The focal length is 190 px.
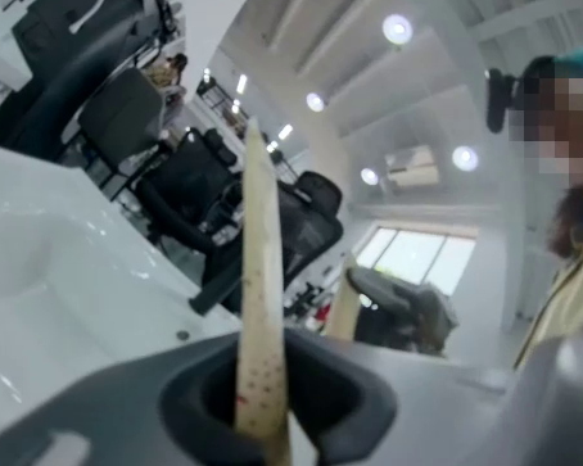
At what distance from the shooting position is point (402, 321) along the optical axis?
204mm

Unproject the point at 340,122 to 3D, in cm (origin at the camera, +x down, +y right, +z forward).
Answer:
(-355.4, 165.3, 570.3)

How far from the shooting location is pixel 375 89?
4240mm

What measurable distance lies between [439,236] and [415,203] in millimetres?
1106

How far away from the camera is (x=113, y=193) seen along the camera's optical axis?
95.5cm

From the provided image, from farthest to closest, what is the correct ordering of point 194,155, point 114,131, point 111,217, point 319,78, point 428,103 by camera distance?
point 319,78 → point 428,103 → point 194,155 → point 114,131 → point 111,217

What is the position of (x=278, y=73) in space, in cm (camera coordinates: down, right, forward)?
(-490.6, -30.5, 491.9)

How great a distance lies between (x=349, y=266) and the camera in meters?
0.218

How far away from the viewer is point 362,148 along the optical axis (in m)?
5.701

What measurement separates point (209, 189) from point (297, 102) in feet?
18.566

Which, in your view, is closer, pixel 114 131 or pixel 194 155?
pixel 114 131

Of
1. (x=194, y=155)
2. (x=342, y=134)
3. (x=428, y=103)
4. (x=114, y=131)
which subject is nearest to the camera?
(x=114, y=131)

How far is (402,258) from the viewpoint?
4.988 metres

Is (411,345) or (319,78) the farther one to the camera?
(319,78)

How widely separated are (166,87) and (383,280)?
7.621 feet

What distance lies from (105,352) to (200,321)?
18.0cm

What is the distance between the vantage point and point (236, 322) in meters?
0.380

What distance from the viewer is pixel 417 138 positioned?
4.435 m

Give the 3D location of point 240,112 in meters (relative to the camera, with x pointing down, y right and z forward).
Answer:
(-3.901, -1.559, 5.441)

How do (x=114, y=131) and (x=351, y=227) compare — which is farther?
(x=351, y=227)

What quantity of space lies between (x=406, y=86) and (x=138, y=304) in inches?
225.15

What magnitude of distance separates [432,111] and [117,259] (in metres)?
5.749

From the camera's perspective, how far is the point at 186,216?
3.989ft
